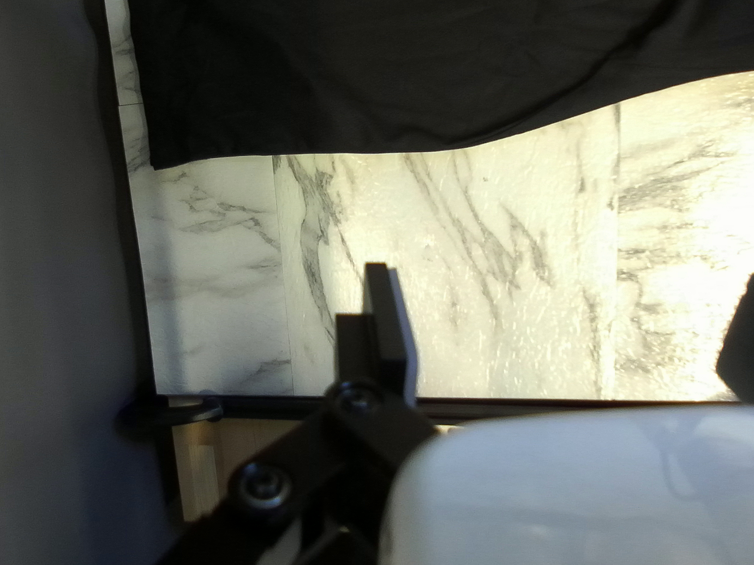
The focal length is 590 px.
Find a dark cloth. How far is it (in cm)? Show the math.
Position in the image: (291, 66)
Endpoints: (139, 74), (721, 74)
Size in pixels = 721 - 139 = 582 px
Real size ≈ 50.7 cm
Depth = focal length · real size / size in pixels = 590 · 50.7 / 582 = 51.4 cm
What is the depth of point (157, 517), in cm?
70.9
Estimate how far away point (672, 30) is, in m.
0.464
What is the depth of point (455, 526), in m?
0.066
